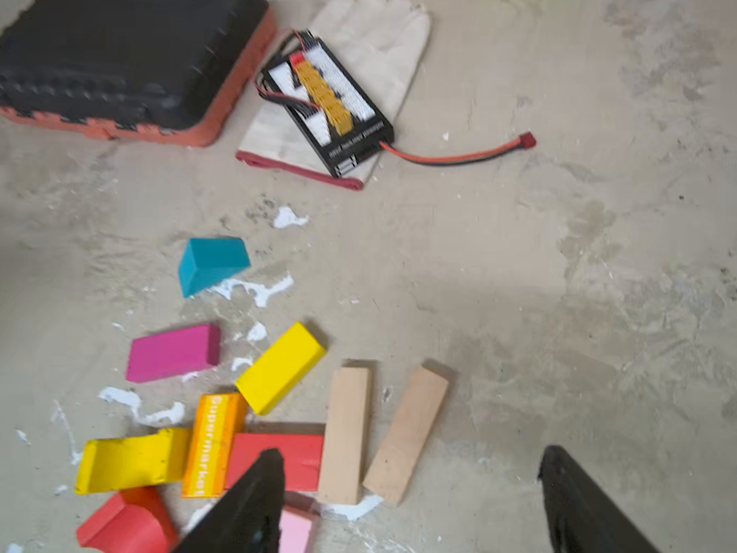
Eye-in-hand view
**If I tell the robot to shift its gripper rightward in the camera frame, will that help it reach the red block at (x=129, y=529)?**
No

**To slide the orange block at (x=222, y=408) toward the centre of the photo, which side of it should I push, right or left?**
Left

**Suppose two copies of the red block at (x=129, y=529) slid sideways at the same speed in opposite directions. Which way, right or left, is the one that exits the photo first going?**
Left

